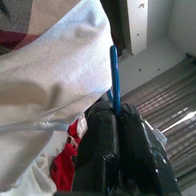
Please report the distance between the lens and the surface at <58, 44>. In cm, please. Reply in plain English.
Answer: Along the camera's viewing axis, the surface at <58, 44> is 10.8 centimetres out.
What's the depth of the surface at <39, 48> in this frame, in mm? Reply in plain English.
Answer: The range from the camera to the surface at <39, 48> is 107 millimetres.
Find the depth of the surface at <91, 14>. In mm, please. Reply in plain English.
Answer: The estimated depth of the surface at <91, 14> from the camera is 120 millimetres.
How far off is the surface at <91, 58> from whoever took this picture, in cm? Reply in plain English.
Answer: The depth of the surface at <91, 58> is 10.9 centimetres.
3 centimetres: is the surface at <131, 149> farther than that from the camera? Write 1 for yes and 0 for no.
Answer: 1
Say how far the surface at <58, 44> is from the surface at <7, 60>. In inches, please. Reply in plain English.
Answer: A straight line from the surface at <58, 44> to the surface at <7, 60> would be 1.4 inches long.
